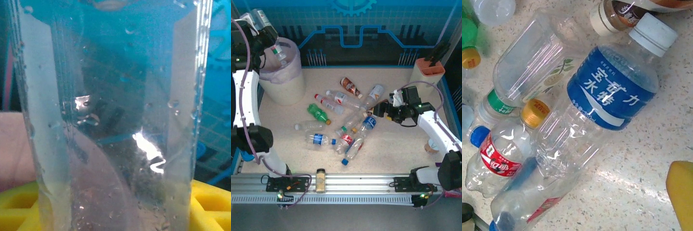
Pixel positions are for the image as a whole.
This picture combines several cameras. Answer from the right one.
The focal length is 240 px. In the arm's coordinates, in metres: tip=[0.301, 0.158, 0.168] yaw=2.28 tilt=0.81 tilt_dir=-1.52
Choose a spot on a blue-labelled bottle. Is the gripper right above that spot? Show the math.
Blue-labelled bottle: at (611, 90)
Where the gripper would land: (661, 123)
Offset right in the picture ≈ -0.017 m
Offset up in the picture ≈ 0.031 m
Picture right, in the arm's axes = (cos(yaw), sin(yaw)) = (cos(2.28), sin(2.28)) = (-0.651, 0.759)
Picture up, in the arm's axes = (-sin(yaw), cos(yaw)) = (-0.759, -0.651)
Move = offset right · picture right + offset up · picture up = -0.017 · (-0.651, 0.759) + 0.031 · (-0.759, -0.651) = (-0.012, -0.033) m
Target = tip + move = (0.301, 0.158) + (-0.012, -0.033) = (0.289, 0.125) m
Length of the move = √((-0.012)² + (-0.033)²) = 0.035 m
Lined up (within 0.02 m)? 0.035 ≥ 0.02, so no
